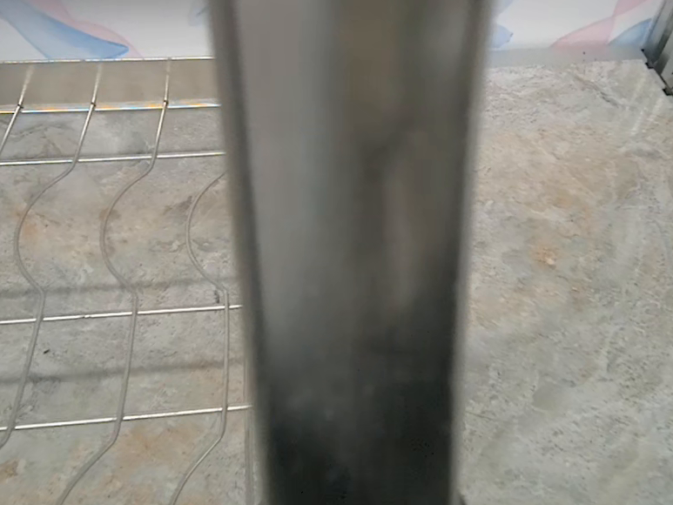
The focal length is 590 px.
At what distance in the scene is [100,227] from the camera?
0.323 m

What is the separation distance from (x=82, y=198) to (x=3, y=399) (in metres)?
0.106

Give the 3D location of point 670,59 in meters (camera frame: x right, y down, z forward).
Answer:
(0.262, -0.142, 0.431)

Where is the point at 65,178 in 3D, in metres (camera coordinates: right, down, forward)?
(-0.154, -0.042, 0.341)

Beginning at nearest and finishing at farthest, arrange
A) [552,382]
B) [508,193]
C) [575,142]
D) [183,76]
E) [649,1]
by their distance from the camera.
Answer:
[552,382] < [508,193] < [575,142] < [183,76] < [649,1]

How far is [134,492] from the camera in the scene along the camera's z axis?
25.4 centimetres

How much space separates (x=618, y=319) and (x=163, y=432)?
0.224 metres

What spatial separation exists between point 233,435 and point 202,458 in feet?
0.048

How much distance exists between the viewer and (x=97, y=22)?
0.395m

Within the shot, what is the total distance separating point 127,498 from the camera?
0.252m

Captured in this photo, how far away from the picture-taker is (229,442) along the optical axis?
0.264m

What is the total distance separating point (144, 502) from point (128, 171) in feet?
0.563

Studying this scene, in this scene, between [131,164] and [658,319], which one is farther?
[131,164]

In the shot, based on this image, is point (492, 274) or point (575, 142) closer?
point (492, 274)

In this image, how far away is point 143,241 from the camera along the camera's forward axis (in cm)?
31.8

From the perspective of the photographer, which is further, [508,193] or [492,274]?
[508,193]

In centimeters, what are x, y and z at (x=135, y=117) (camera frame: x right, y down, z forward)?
(-12.6, -8.1, 36.9)

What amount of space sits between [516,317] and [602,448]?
0.216ft

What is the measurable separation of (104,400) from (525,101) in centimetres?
30.0

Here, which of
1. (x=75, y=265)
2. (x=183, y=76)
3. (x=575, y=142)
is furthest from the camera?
(x=183, y=76)

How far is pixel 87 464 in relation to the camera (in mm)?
259

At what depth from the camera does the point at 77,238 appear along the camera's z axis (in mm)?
320

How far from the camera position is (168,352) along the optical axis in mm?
286
